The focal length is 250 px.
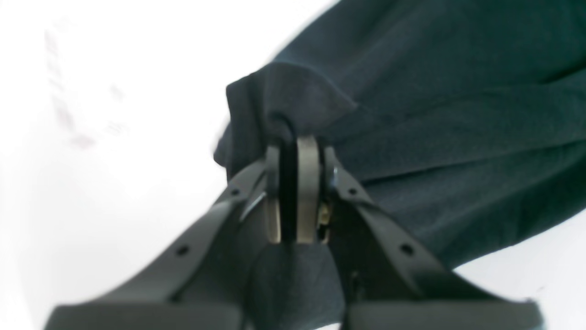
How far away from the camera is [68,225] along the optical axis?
0.290m

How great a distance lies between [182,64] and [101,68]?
0.358 ft

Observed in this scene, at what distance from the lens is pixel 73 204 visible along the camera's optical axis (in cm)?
28.9

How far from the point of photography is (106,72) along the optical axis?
280 millimetres

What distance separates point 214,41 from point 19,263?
0.374 m

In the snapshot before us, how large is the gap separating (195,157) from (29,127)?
0.248m

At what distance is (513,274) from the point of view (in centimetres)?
18.5

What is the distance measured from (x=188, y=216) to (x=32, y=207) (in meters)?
0.232

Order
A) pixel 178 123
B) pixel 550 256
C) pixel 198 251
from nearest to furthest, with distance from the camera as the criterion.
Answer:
pixel 198 251 < pixel 550 256 < pixel 178 123

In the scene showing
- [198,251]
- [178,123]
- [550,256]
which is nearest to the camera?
[198,251]

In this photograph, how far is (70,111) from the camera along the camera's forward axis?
29.3cm

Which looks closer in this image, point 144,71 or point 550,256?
point 550,256

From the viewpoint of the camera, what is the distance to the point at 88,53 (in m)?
0.286

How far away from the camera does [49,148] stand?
30.0 centimetres

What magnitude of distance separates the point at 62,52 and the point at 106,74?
0.076 m

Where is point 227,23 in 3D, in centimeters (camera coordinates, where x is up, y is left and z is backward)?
(14.3, 7.0, -24.5)

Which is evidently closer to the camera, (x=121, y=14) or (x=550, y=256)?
(x=550, y=256)

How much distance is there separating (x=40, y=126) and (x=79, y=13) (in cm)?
14.6

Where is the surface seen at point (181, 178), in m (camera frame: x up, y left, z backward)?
(-0.012, 0.118, -0.253)

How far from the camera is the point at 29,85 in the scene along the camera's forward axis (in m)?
0.308

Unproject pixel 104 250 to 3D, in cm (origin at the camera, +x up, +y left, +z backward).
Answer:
(-9.2, 21.6, -27.5)

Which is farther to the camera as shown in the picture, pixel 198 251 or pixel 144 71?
pixel 144 71

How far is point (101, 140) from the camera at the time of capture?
0.920 ft
